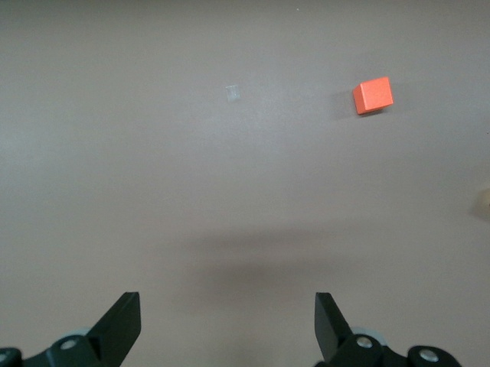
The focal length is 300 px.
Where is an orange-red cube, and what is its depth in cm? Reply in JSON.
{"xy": [372, 96], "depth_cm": 52.0}
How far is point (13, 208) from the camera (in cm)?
62.0
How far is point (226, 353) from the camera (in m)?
0.624
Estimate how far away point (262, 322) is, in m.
0.613
